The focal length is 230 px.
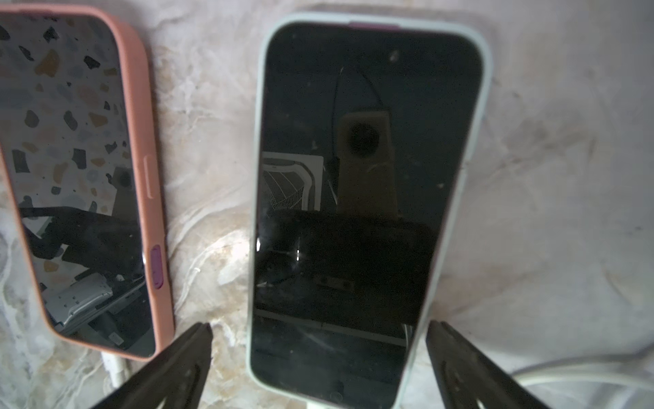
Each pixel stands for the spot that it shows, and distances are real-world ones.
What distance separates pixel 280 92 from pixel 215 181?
46 mm

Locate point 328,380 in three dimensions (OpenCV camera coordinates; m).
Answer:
(0.003, 0.080, 0.111)

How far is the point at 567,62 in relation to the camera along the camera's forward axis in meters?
0.071

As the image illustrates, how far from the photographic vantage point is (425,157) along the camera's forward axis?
0.266 ft

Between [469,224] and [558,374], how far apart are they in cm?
7.1

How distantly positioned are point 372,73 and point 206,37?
0.211 feet

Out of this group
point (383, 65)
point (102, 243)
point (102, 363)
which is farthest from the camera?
point (102, 363)

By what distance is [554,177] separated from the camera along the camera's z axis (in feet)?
0.257

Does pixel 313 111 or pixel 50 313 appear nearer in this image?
pixel 313 111

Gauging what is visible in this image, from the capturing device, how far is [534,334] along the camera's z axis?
92 mm

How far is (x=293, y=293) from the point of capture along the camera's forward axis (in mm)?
103

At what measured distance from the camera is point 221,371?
0.128 metres

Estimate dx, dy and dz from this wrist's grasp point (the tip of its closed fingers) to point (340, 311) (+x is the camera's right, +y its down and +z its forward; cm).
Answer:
(0.7, -0.6, 0.6)

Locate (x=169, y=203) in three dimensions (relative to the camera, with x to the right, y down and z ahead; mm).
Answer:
(-71, 0, 107)

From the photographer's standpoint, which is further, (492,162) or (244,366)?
(244,366)

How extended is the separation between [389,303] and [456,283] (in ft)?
0.091

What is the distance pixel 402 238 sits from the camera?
89mm

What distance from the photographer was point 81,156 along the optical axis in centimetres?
9.8

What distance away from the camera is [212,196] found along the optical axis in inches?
4.02

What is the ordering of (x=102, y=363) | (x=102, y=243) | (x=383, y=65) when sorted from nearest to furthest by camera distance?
1. (x=383, y=65)
2. (x=102, y=243)
3. (x=102, y=363)

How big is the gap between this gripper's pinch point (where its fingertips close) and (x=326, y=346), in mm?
16

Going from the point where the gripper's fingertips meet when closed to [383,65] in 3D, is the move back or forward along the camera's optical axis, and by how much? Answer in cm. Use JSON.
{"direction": "back", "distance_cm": 1.7}

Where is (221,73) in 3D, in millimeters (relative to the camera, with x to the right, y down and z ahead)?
(-39, -47, 89)

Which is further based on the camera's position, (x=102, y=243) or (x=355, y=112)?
(x=102, y=243)

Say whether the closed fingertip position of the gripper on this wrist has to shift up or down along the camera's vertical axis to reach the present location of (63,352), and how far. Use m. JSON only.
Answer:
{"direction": "down", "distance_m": 0.037}

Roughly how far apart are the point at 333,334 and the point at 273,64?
0.350 feet

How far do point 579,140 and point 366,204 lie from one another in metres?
0.072
